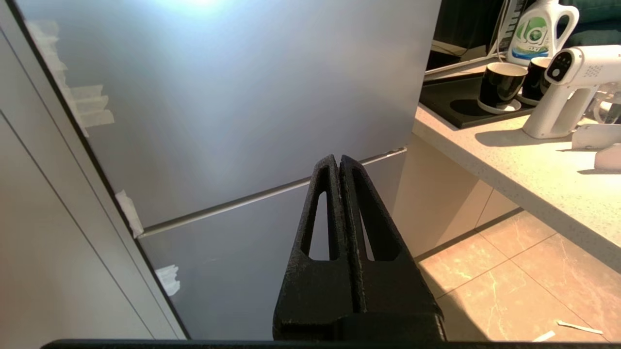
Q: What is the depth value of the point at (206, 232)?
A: 61.6 centimetres or so.
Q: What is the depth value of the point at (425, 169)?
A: 95.2 centimetres or so.
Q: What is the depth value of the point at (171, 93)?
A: 44.3 centimetres or so.
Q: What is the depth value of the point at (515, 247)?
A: 145.2 centimetres or so.
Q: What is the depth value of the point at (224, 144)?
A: 52.7 centimetres or so.
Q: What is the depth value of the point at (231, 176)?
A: 57.0 centimetres or so.
